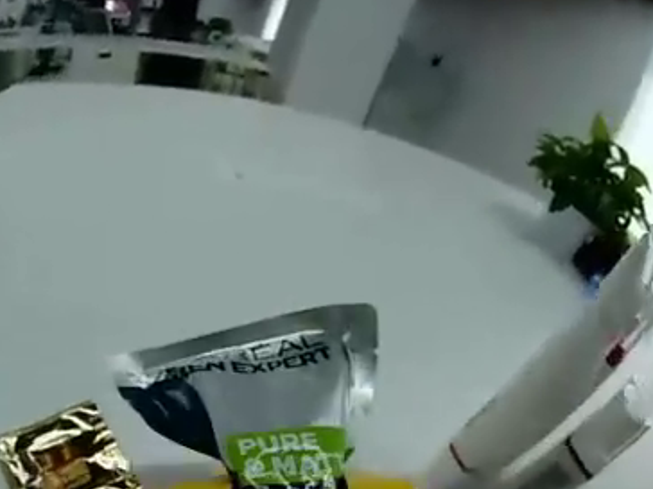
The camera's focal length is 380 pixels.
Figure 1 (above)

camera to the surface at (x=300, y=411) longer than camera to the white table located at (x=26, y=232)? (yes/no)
No

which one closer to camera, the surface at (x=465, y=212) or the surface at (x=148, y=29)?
surface at (x=465, y=212)

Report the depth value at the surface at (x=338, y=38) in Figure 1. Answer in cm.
244.4

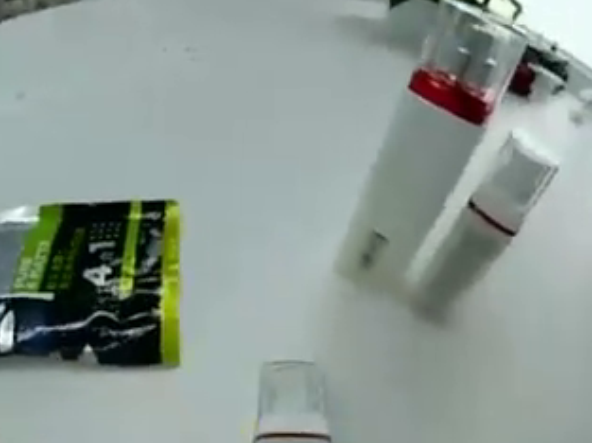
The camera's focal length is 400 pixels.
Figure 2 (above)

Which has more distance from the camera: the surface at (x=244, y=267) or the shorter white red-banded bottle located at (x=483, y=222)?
surface at (x=244, y=267)

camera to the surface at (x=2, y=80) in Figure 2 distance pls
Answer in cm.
38.7

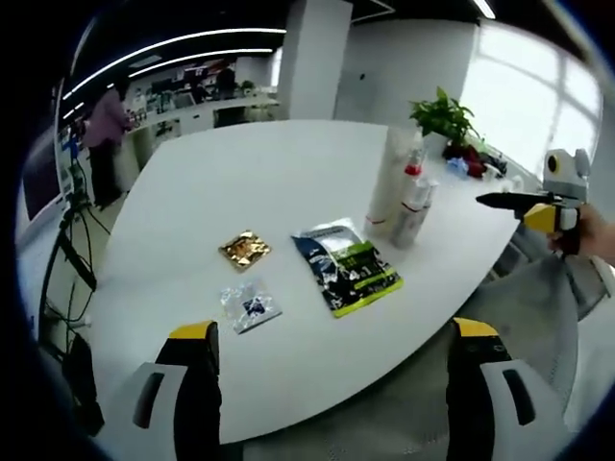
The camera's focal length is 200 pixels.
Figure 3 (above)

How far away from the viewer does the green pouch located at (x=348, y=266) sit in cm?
29.0

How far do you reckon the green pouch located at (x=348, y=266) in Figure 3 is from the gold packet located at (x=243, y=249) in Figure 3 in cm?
15.9

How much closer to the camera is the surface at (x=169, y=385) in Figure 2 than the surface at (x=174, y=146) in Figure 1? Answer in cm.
34.1

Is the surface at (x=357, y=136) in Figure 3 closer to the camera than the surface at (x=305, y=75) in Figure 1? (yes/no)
Yes

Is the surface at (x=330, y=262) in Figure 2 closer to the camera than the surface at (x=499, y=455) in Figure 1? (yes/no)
No

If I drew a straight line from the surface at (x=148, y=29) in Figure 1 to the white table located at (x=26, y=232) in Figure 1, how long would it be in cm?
394.6

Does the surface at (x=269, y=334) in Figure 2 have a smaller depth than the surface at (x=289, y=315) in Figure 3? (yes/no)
Yes

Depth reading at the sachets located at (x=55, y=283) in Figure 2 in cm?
18.8

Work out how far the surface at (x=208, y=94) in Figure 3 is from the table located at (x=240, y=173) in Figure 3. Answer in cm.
414.8

